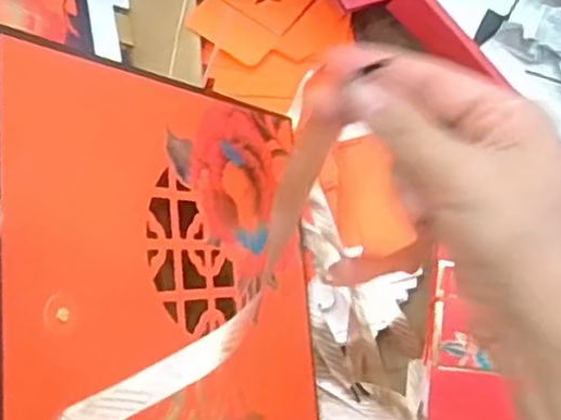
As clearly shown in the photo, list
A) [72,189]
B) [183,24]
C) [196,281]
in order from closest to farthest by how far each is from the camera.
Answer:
[72,189]
[196,281]
[183,24]

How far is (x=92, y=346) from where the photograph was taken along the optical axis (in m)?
0.493

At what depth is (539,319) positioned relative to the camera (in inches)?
10.92

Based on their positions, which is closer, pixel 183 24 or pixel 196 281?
pixel 196 281

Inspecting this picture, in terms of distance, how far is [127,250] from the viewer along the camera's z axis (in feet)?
1.734

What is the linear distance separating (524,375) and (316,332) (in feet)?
1.566

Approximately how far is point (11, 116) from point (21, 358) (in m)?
0.143

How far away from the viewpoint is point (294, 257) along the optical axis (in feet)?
2.371

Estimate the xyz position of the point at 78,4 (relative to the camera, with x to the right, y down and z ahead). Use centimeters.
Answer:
(-22.7, -23.2, 83.3)

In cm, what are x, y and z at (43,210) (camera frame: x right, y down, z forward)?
(-14.6, 0.0, 46.5)

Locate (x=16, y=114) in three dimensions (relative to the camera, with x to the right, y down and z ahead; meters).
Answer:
(-0.160, -0.058, 0.454)

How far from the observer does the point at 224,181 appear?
638 millimetres

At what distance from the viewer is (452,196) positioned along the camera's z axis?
290mm

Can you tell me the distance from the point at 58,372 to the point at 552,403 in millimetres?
303

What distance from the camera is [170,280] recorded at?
0.564m

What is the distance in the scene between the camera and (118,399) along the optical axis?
452 mm

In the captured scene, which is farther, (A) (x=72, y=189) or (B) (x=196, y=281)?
(B) (x=196, y=281)

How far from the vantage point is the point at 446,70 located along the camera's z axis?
1.024 feet

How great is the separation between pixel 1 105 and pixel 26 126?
21 mm

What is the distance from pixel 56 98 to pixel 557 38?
58.3 centimetres

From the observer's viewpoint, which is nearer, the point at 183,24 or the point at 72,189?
the point at 72,189

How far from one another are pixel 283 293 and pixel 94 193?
0.780 feet

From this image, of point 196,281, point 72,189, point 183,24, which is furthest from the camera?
point 183,24
